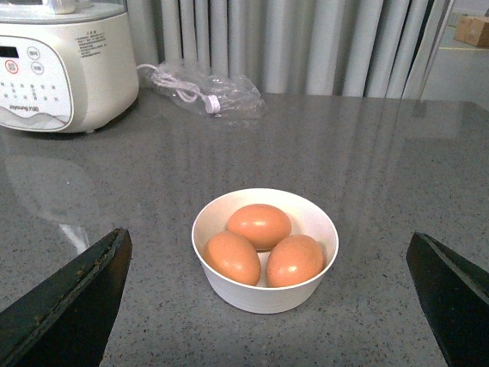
1. Please check if the white bowl located at (310, 221)'s width goes beyond 200 millimeters. (Y/N)
N
2. Depth reading at the white bowl located at (310, 221)?
Approx. 309 millimeters
